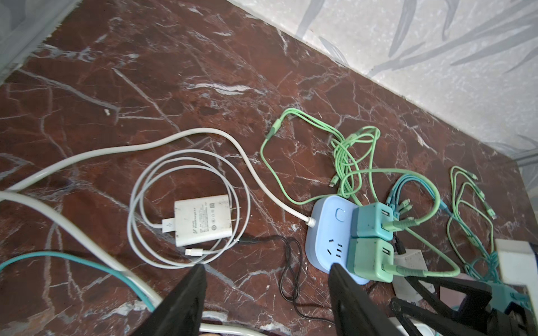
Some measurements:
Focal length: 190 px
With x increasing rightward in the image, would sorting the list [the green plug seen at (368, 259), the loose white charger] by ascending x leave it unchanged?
No.
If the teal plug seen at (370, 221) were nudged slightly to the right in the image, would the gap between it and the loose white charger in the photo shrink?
No.
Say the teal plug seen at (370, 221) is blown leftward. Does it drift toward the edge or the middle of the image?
The middle.
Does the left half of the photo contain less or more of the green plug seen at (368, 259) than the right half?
Less.
